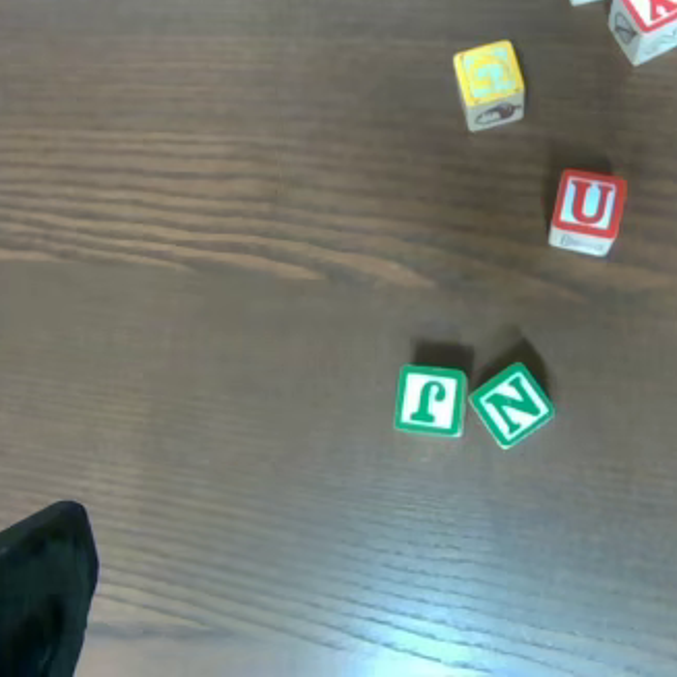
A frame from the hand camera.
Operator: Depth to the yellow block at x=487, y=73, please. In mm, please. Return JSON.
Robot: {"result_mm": 336}
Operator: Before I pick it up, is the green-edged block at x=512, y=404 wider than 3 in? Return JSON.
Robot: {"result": false}
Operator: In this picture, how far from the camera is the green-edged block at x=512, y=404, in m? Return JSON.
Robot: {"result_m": 0.304}
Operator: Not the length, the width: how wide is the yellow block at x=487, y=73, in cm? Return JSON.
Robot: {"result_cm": 3.0}
